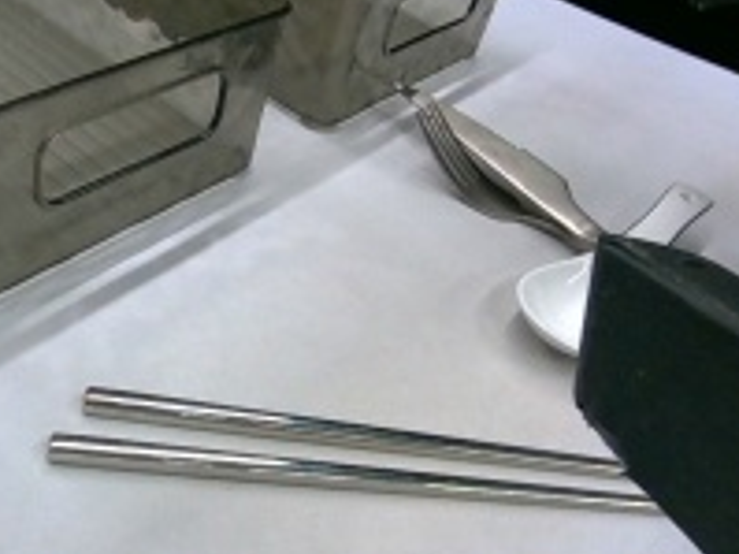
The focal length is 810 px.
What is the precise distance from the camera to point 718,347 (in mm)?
83

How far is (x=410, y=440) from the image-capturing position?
26.1cm

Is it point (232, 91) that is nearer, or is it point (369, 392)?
point (369, 392)

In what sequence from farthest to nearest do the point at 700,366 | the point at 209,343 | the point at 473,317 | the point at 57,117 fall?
the point at 473,317
the point at 209,343
the point at 57,117
the point at 700,366

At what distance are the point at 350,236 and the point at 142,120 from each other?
108 millimetres

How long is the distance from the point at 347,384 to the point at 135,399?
0.07 meters

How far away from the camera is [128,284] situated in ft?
0.91

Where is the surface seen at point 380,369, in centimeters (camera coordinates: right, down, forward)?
(0.2, 3.1, 28.3)

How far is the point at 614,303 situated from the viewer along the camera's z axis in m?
0.10

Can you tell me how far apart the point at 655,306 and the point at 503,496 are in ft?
0.59

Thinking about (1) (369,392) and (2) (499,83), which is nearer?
(1) (369,392)

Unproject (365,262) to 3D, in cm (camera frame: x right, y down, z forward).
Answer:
(-0.3, -0.6, 32.2)

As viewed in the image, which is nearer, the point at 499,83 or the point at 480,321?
the point at 480,321

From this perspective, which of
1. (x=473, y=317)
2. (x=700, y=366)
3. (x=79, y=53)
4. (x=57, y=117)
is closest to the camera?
(x=700, y=366)

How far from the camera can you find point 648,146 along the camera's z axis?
450 millimetres

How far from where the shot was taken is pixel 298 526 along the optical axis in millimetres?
231

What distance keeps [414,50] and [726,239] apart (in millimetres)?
167

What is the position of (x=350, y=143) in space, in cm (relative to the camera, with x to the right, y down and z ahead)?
(-1.0, -6.3, 38.2)

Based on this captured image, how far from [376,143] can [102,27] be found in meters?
0.14

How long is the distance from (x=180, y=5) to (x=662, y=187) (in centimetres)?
24.8

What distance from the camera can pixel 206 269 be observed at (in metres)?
0.29

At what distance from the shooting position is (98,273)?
277 mm

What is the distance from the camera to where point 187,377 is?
0.842ft
